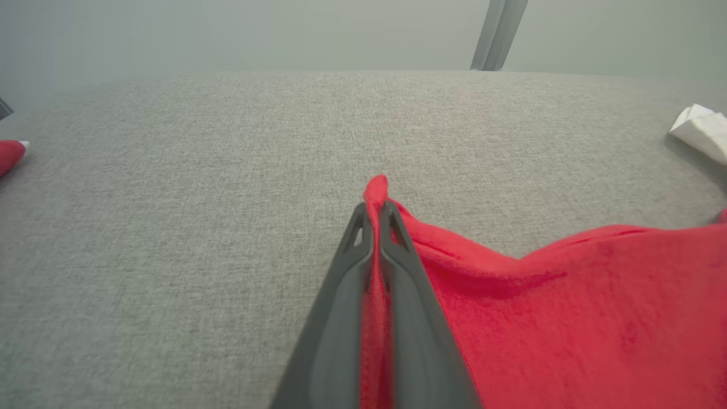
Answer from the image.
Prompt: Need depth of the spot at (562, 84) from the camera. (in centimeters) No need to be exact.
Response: roughly 26 cm

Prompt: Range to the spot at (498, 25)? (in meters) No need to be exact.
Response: roughly 0.51 m

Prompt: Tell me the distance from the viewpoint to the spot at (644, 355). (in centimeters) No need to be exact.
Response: roughly 10 cm

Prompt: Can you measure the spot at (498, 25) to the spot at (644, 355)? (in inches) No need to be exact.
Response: roughly 23 in

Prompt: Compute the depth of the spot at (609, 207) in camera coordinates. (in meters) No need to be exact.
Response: roughly 0.15 m

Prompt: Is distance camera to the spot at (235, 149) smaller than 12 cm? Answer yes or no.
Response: no

